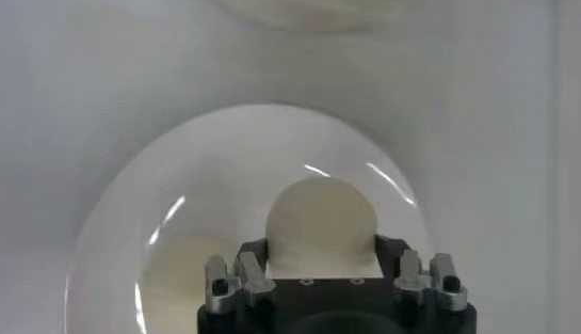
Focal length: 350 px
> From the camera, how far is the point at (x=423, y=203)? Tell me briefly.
The point at (x=423, y=203) sits 0.350 m from the camera.
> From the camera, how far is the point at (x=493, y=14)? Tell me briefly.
The point at (x=493, y=14) sits 0.373 m from the camera.
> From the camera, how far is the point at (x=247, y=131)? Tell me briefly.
The point at (x=247, y=131) sits 0.301 m from the camera.
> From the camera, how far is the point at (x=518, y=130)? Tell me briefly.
The point at (x=518, y=130) sits 0.374 m from the camera.
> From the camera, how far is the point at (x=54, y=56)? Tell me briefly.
The point at (x=54, y=56) sits 0.285 m from the camera.
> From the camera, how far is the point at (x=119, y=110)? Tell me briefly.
The point at (x=119, y=110) sits 0.294 m from the camera.
